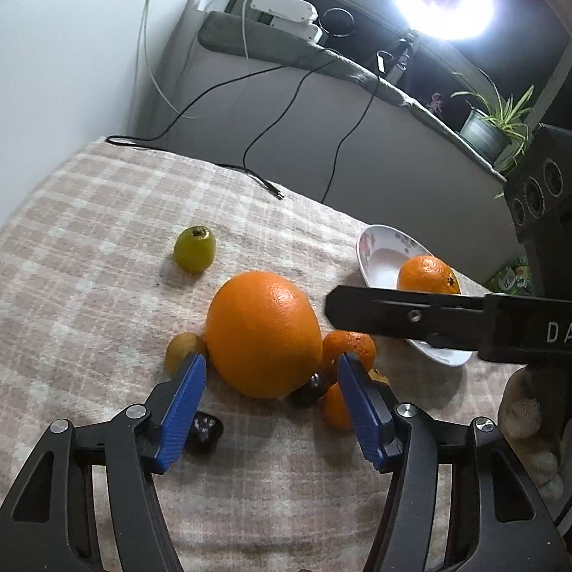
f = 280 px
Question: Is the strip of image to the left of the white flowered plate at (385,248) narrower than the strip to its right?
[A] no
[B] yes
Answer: [A]

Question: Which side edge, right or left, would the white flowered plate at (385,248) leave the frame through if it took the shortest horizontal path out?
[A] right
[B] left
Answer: [A]

